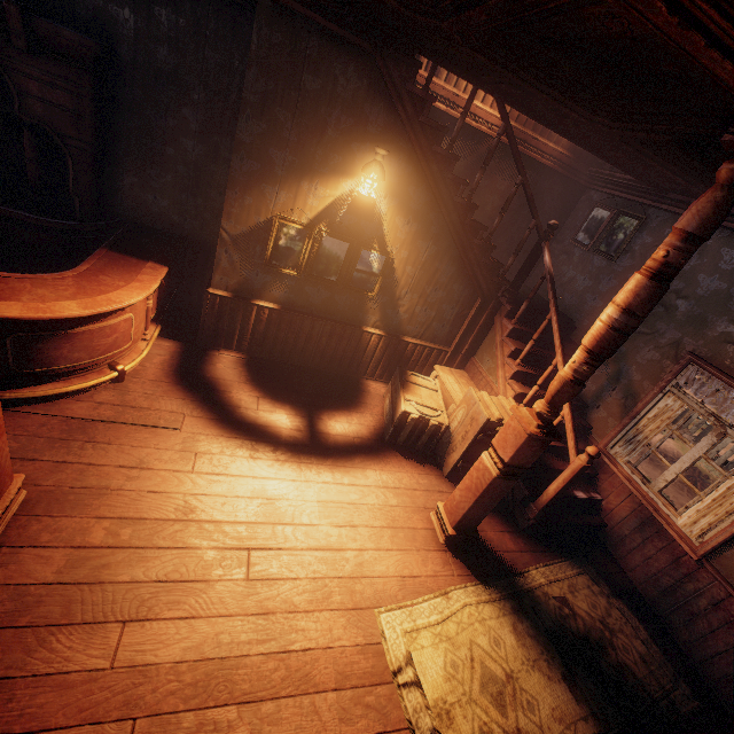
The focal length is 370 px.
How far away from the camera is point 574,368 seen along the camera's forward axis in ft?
9.50

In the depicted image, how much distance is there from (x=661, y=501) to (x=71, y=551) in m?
5.82

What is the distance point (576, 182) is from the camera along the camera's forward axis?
6086 millimetres

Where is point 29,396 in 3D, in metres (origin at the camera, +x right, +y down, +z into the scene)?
(-3.07, 0.27, 3.34)

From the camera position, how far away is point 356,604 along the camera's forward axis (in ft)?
9.95

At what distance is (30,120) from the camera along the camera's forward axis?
13.3ft

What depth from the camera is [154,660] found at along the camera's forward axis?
231 centimetres

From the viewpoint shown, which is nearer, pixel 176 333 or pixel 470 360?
pixel 176 333

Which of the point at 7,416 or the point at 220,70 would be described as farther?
the point at 220,70

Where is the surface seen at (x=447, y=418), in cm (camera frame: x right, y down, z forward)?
(105, 66, 478)

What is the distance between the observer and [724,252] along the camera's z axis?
167 inches

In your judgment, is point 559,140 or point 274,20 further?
point 559,140

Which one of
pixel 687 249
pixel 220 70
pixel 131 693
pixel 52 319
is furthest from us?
pixel 220 70

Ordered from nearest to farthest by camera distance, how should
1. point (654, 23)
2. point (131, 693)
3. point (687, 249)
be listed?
point (654, 23) → point (131, 693) → point (687, 249)

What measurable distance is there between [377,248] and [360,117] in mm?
1399

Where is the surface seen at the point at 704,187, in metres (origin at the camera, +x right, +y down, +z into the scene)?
(3.55, -1.89, 3.86)

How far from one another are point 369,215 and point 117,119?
331 centimetres

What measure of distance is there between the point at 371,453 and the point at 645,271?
3.26m

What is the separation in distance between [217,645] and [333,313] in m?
3.81

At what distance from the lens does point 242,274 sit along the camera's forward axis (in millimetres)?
4617

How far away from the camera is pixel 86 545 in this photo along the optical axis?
8.78 feet

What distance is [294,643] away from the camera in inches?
104

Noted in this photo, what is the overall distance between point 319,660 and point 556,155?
6.99m
